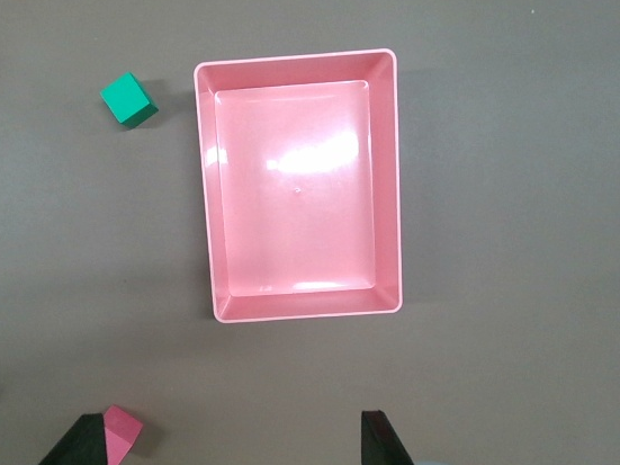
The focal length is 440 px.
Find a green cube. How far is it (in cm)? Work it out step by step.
Pixel: (126, 97)
Edges: (112, 112), (144, 90)
Size in pixels = sqrt((144 - 112)**2 + (112 - 90)**2) = 39 px
True size ~ 5.2 cm
Depth = focal length * true size / size in pixels = 440 * 5.2 / 39 = 58.7 cm
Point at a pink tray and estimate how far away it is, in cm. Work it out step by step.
Pixel: (298, 131)
Edges: (294, 57), (310, 315)
Size in pixels = sqrt((310 - 294)**2 + (315 - 57)**2) = 258 px
True size ~ 32.4 cm
Depth = focal length * true size / size in pixels = 440 * 32.4 / 258 = 55.3 cm
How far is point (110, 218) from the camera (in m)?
0.638
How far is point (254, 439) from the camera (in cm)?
68.9
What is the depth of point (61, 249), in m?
0.647
